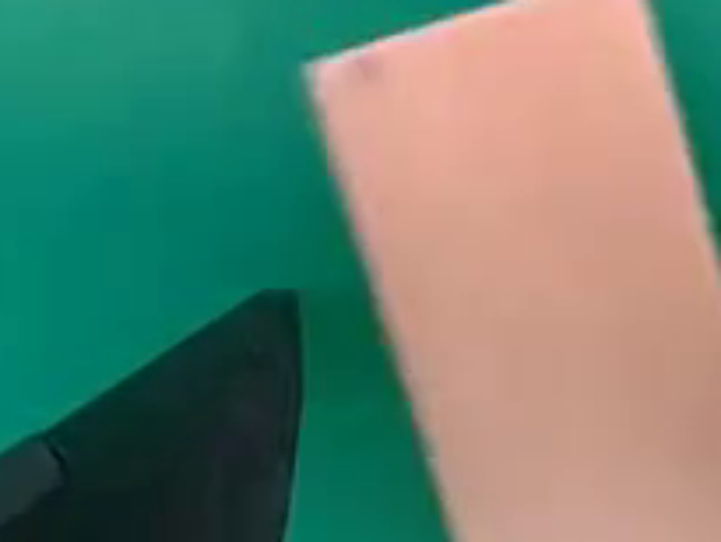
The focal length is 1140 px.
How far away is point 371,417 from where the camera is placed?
0.12 m

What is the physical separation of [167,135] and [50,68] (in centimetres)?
1.4

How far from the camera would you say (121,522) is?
2.64 inches

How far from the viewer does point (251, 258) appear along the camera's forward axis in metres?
0.12

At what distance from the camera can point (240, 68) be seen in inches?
4.60

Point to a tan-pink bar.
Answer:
(553,329)

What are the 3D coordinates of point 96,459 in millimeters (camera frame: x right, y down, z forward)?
(-16, 11, 73)

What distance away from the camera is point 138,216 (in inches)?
4.77

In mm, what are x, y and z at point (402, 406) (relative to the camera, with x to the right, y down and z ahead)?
(5, 14, 124)

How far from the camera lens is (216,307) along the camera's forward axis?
0.401 feet

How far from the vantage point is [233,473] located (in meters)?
0.09

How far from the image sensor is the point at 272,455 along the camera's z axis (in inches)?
3.73
